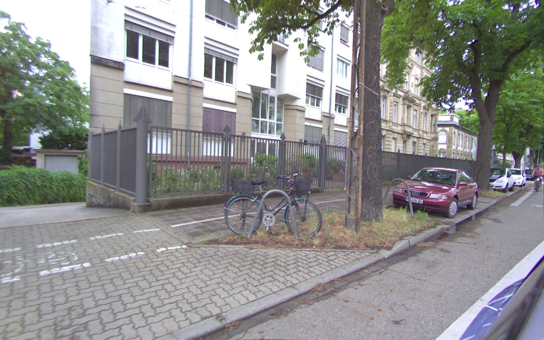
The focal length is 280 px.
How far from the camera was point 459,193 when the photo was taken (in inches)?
337

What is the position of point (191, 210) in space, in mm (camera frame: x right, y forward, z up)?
(-1918, 7041, -1061)

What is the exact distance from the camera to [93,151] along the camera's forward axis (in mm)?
10579

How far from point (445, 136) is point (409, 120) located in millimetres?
19064

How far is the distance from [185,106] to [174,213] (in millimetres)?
8245

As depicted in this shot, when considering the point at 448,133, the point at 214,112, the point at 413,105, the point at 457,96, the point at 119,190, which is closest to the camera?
the point at 119,190

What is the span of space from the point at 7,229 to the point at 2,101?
24.6 metres

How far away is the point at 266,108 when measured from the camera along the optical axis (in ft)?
60.2

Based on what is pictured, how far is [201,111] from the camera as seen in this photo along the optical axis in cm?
1769

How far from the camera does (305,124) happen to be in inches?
797

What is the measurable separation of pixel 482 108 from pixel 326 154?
8.65 metres

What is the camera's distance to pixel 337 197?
10.1 metres

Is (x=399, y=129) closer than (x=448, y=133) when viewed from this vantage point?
Yes

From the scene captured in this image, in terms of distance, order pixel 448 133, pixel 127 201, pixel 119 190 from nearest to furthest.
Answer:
1. pixel 127 201
2. pixel 119 190
3. pixel 448 133

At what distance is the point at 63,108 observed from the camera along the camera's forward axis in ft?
85.2

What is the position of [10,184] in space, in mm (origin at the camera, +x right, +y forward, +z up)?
(-10850, 11824, -728)

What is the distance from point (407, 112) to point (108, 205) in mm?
32168

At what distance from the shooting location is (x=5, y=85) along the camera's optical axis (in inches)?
886

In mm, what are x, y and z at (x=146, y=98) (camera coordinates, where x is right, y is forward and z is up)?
(-5444, 12541, 2918)

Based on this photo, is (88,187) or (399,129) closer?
(88,187)

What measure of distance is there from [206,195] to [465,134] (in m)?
59.0

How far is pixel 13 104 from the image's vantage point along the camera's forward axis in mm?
21087

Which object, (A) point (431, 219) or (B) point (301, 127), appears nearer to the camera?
(A) point (431, 219)
